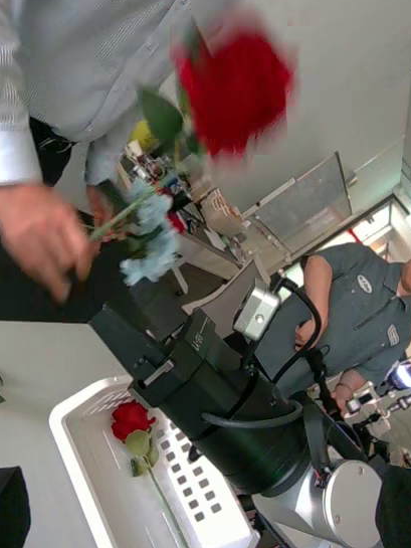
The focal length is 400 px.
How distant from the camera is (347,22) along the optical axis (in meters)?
2.59

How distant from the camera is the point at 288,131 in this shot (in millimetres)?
3259

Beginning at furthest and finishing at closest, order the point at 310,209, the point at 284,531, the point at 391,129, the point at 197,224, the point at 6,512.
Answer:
the point at 310,209
the point at 391,129
the point at 197,224
the point at 284,531
the point at 6,512

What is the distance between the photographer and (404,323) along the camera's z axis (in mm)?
1457

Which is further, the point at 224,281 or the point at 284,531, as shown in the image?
the point at 224,281

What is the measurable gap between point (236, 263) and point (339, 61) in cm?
164.0

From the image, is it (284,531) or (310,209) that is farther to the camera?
(310,209)

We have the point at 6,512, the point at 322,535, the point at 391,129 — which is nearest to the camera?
the point at 6,512

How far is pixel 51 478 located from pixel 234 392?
1.407 ft

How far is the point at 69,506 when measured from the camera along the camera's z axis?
57.3cm

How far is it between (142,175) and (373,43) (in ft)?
6.75

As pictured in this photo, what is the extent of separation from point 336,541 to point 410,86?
13.635 feet

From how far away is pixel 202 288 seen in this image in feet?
13.35

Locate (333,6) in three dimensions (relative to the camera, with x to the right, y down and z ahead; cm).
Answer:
(78.3, -164.3, 243.5)

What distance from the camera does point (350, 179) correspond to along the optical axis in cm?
451.3

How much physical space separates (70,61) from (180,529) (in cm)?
84.7

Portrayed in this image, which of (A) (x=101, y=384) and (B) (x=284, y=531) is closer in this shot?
(B) (x=284, y=531)

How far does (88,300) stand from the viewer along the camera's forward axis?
2.39 meters

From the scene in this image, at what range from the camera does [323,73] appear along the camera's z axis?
2879mm

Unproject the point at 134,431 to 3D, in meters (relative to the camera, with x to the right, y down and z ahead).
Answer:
(-0.132, 0.292, 0.718)

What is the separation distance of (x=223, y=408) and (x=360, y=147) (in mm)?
4254

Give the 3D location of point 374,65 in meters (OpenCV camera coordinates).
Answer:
(1.315, -1.623, 3.084)

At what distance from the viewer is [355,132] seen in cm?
373.9
